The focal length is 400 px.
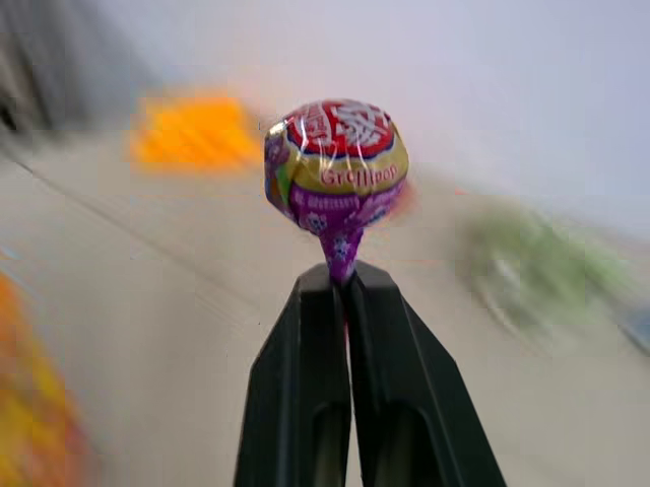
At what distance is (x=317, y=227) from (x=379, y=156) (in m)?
0.020

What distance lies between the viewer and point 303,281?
0.087 m

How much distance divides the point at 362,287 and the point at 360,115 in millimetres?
39

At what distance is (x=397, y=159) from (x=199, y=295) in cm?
36.3

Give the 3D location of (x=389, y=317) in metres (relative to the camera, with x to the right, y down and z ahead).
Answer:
(0.013, 0.014, 0.073)

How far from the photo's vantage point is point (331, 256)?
8.9 cm

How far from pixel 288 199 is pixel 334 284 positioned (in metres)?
0.021

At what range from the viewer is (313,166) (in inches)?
3.24

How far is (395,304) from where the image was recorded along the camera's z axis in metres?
0.076

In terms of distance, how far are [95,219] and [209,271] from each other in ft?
0.641

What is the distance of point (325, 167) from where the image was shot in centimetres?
8.2

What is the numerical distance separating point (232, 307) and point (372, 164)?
0.342m

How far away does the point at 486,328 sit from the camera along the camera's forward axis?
40.1 centimetres

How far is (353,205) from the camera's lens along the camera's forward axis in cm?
8.3

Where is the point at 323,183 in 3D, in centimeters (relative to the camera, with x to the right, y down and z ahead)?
(0.1, -1.2, 8.2)

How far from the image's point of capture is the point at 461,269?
1.530 ft

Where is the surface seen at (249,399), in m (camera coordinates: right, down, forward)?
(-0.011, 0.025, 0.063)

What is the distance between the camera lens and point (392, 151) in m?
0.087
